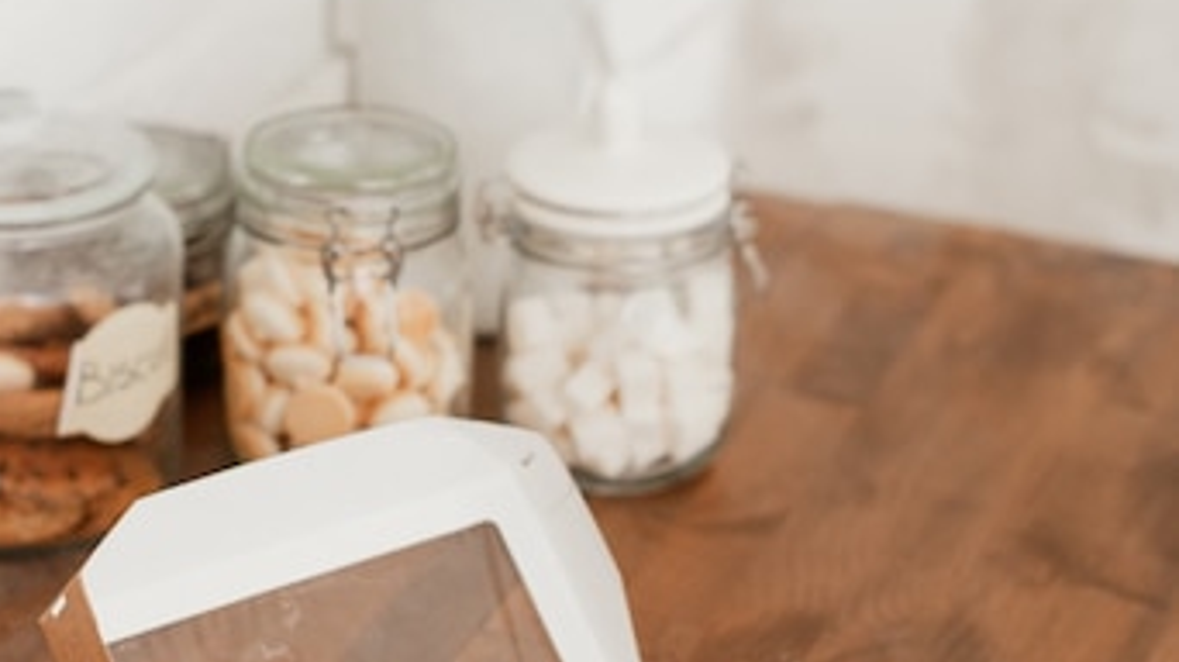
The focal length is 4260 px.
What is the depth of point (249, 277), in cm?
176.9
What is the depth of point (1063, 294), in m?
2.017
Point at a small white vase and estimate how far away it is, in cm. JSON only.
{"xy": [474, 12], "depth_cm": 188.1}
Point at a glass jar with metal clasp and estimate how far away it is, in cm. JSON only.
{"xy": [618, 298], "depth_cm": 177.6}
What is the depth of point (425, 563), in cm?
157.4
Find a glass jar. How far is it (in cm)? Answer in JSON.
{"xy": [15, 329], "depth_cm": 169.1}
